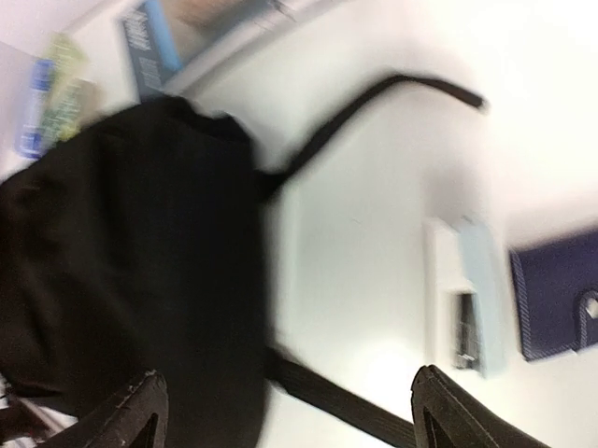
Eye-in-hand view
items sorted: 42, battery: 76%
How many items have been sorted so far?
So far, 42 items have been sorted.
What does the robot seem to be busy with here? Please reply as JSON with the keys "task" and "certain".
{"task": "possibly handling a black fabric item with straps", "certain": false}
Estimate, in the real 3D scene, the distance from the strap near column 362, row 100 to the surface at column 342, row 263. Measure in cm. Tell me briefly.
About 11.9 cm, straight-line.
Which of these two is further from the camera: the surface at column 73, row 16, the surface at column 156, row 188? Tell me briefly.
The surface at column 73, row 16 is the more distant one.
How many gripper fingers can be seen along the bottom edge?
Two gripper fingers can be seen along the bottom edge.
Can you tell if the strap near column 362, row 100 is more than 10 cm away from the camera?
Yes
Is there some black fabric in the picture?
Yes, a large piece of black fabric fills much of the left side.
